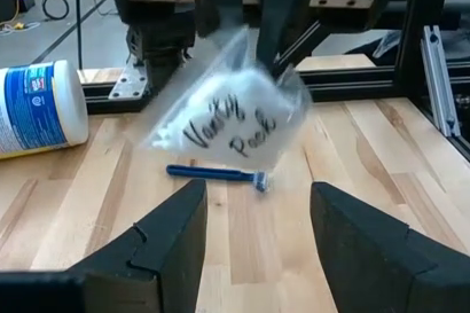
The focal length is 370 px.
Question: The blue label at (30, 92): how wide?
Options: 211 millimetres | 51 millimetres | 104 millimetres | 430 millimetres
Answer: 51 millimetres

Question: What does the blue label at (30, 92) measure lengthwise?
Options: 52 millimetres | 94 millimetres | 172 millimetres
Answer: 94 millimetres

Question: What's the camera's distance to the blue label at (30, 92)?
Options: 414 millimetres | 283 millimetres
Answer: 414 millimetres

